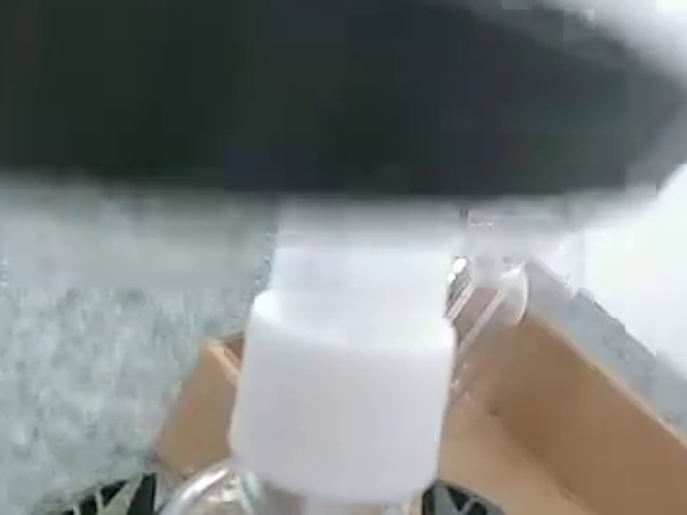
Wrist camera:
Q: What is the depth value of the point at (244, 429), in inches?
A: 4.1 inches
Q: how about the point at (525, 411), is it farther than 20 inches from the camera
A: No
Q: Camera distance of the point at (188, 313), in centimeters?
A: 34.3 centimeters
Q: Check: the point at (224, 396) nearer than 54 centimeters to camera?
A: Yes
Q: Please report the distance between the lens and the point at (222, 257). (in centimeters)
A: 38.3 centimeters
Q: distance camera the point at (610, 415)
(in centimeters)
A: 34.1 centimeters
